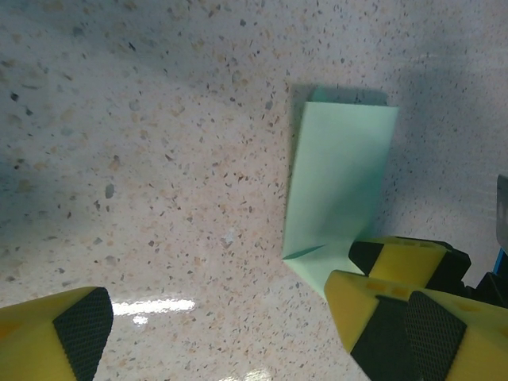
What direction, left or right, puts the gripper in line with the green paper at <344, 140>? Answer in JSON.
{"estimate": "right"}
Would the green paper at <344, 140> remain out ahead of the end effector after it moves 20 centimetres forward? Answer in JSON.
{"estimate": false}
